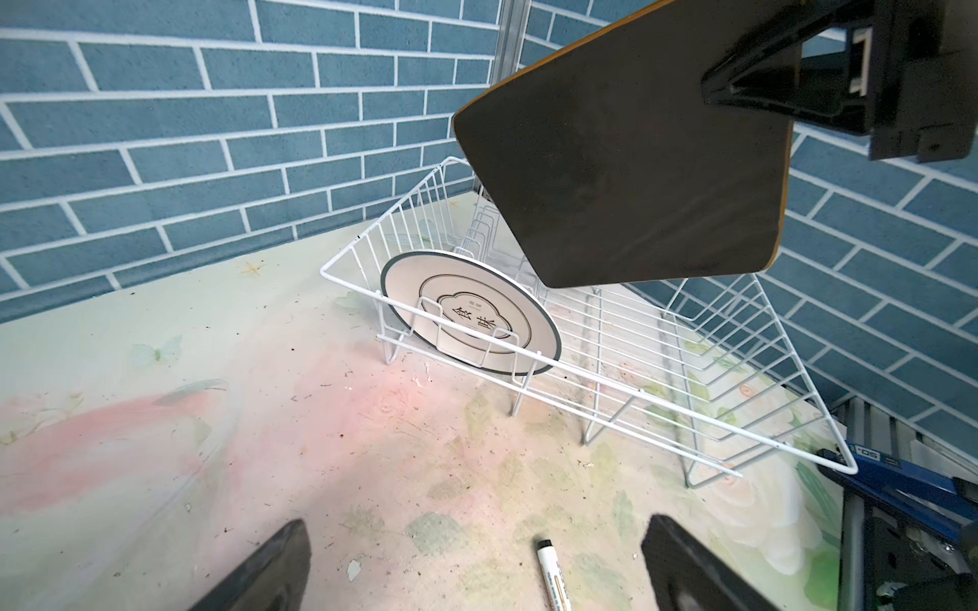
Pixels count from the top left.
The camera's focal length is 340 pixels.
> Where does the marker near (545, 548) sit laterally compared with the fingertips (cm)? Round it. Tell me briefly.
Should be 6 cm to the right.
> Does the robot need to move its hand up or down, as its camera sees things, to point at the marker near (545, 548)? Use a full sentence.
It has to go down to point at the marker near (545, 548).
> Report fingertip-to-round plate near (487, 304) range. Report lengths in cm. Round it. Tell me briefly.
It measures 23 cm.
